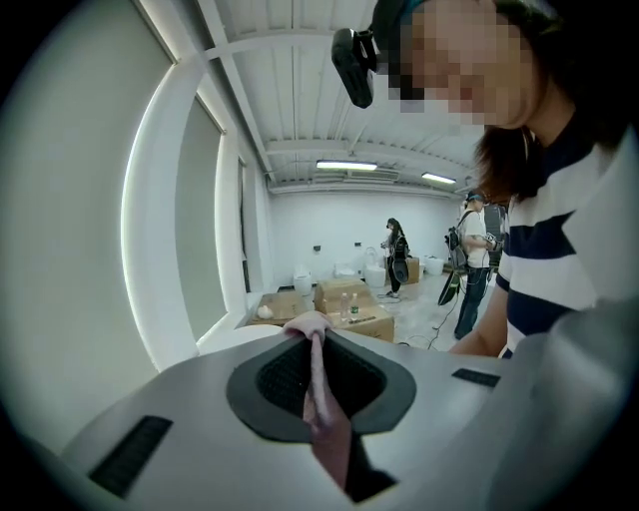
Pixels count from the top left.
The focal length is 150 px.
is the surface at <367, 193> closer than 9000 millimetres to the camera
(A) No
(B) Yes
B
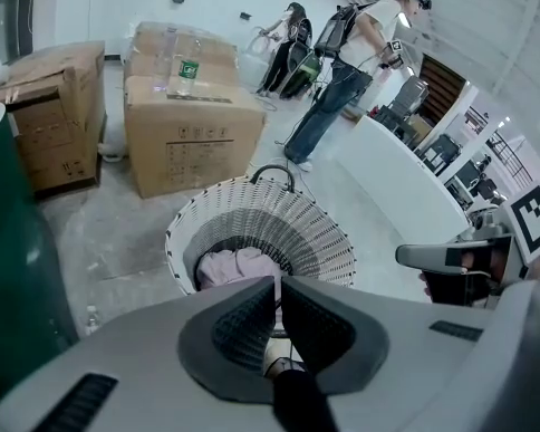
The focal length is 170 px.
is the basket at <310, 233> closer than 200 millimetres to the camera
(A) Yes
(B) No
B
